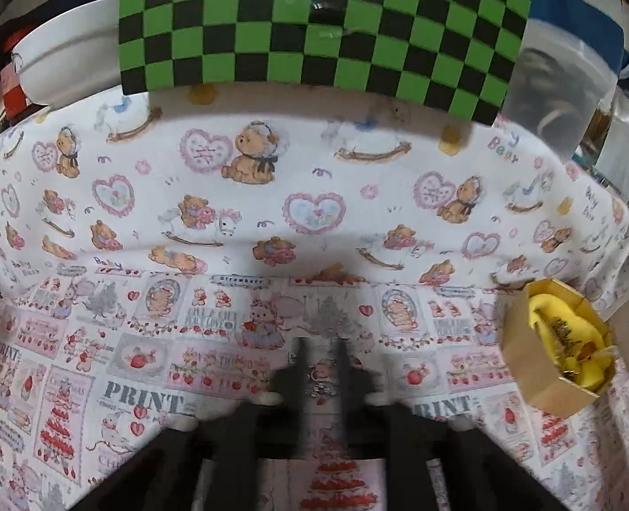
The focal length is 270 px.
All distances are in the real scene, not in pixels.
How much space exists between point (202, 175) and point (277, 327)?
10.3cm

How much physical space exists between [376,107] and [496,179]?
0.095m

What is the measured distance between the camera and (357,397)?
0.244ft

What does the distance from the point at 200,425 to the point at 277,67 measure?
4.98 inches

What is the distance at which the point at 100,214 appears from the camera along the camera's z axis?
146 millimetres

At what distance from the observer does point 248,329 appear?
16.5 cm

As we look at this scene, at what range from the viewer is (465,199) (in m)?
0.157

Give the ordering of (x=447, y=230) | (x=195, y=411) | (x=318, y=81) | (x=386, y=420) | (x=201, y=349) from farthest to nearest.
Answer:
(x=447, y=230), (x=201, y=349), (x=195, y=411), (x=318, y=81), (x=386, y=420)

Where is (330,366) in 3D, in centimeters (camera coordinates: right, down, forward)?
(0.9, 6.6, 15.4)

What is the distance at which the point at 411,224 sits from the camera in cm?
17.0

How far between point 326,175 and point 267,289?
0.299ft

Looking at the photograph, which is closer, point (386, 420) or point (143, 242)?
point (386, 420)

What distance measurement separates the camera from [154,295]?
0.174 meters

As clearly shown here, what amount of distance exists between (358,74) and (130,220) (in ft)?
0.525

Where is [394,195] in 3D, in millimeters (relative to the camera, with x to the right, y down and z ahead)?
(47, -36, 154)

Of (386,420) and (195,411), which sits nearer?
(386,420)

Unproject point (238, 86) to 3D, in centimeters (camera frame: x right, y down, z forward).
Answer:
(-3.6, -8.0, 10.8)

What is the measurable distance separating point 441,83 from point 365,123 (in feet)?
0.146

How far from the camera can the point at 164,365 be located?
135mm

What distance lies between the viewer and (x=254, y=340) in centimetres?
16.0

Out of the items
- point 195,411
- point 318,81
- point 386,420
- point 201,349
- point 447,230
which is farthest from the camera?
point 447,230

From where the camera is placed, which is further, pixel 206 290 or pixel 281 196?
pixel 206 290

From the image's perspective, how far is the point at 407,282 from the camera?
8.31 inches
